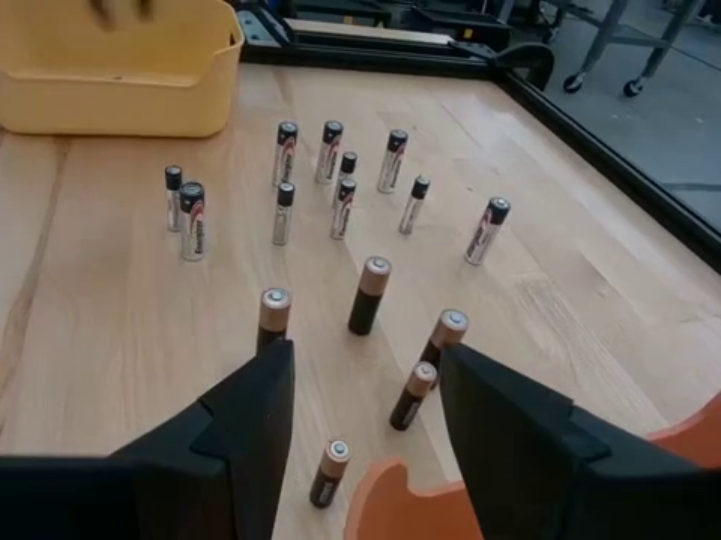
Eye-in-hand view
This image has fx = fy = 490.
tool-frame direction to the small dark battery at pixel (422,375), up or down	down
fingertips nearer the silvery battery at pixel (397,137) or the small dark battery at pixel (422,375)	small dark battery
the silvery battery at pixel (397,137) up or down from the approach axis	up
